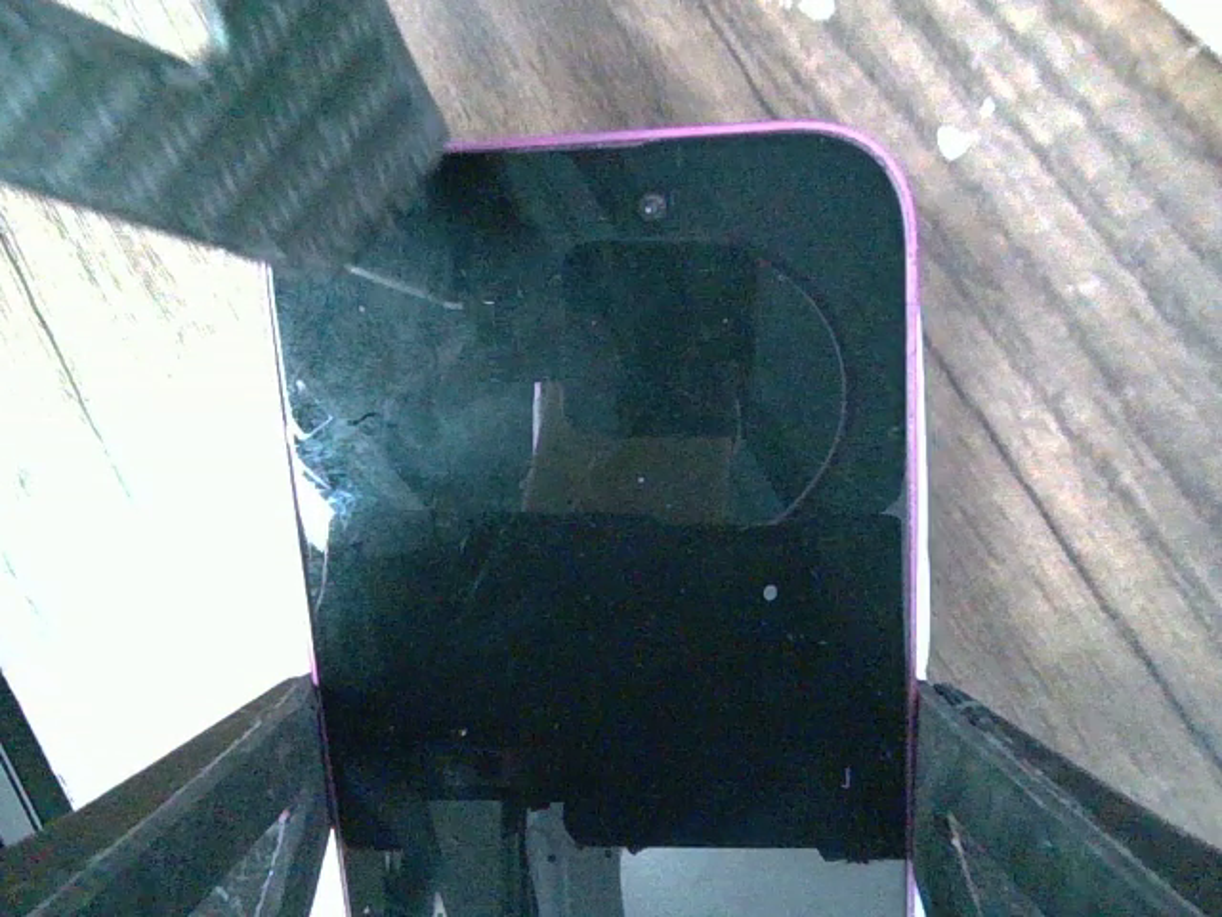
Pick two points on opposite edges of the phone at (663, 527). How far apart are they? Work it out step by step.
True span ≈ 7.0 cm
Edges: (311, 545), (925, 514)
Span in the image = √((925 - 311)² + (545 - 514)²) = 615 px
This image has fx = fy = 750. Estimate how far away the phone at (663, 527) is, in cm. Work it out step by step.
Depth = focal length × true span / span in the image = 750 × 7.0 / 615 = 8.5 cm
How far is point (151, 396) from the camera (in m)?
0.14
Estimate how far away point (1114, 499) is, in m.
0.12
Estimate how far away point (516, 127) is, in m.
0.13
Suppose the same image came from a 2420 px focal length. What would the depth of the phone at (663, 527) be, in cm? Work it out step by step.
Depth = focal length × true span / span in the image = 2420 × 7.0 / 615 = 27.5 cm
